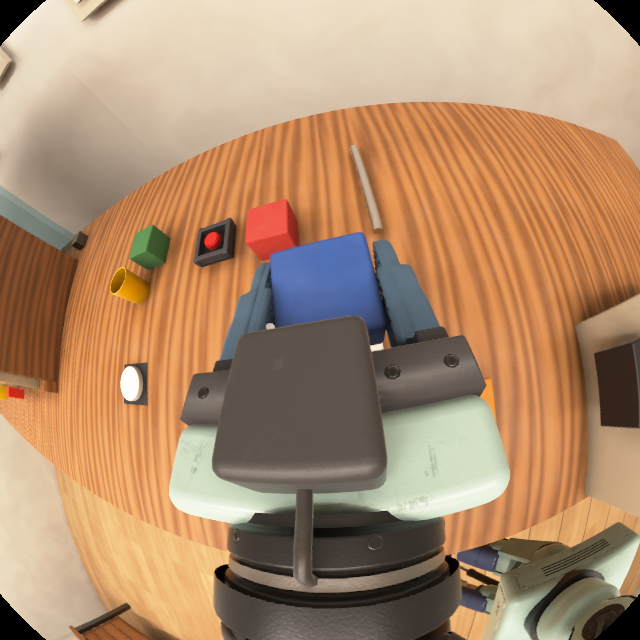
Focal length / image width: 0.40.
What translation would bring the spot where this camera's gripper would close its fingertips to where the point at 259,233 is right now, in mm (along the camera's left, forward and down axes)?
(75, 126, -70)

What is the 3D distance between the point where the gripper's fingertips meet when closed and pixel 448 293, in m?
0.181

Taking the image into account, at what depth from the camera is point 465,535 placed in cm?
18.2

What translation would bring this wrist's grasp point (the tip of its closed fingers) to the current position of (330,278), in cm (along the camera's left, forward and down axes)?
(-0.2, -2.6, 1.0)

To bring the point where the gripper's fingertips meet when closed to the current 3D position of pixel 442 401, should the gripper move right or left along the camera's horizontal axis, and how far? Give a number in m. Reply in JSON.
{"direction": "right", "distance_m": 0.029}

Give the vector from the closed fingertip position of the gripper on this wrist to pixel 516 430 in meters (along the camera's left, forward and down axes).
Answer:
(-0.216, 0.050, 0.155)

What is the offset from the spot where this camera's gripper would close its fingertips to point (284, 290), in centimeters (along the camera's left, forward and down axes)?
(2.2, -2.3, 1.6)

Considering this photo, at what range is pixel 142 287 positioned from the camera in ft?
1.152

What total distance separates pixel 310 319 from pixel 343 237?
4.9 centimetres

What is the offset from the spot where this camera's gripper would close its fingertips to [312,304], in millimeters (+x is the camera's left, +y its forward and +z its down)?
(7, -28, 24)

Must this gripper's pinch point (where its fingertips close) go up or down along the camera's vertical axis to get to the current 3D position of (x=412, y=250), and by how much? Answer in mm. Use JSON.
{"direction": "up", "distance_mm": 53}

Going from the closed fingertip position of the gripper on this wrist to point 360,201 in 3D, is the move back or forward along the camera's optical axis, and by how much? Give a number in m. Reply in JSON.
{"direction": "forward", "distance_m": 0.168}

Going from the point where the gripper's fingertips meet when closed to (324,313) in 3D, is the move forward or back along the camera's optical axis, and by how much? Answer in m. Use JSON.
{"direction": "back", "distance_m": 0.031}

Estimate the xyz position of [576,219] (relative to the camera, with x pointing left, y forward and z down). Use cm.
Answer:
(-42.4, 24.0, -16.6)

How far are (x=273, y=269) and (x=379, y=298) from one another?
0.060 m

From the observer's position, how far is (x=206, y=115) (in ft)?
2.279

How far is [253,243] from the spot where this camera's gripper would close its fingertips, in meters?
0.165

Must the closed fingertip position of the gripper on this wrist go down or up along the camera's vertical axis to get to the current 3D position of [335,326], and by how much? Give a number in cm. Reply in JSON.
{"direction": "down", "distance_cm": 3.3}

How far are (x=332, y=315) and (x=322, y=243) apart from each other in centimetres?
4.2

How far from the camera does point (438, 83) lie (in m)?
0.600
